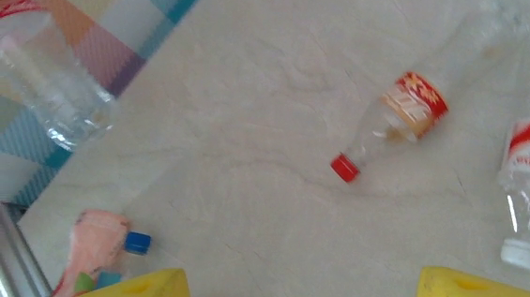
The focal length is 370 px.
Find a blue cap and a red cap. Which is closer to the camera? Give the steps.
Blue cap: at (136, 241), depth ≈ 45.8 cm
Red cap: at (344, 168), depth ≈ 38.3 cm
Depths: 38.3 < 45.8
Closer to the camera: red cap
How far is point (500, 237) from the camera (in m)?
0.35
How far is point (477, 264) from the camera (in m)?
0.34
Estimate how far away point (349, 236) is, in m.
0.40
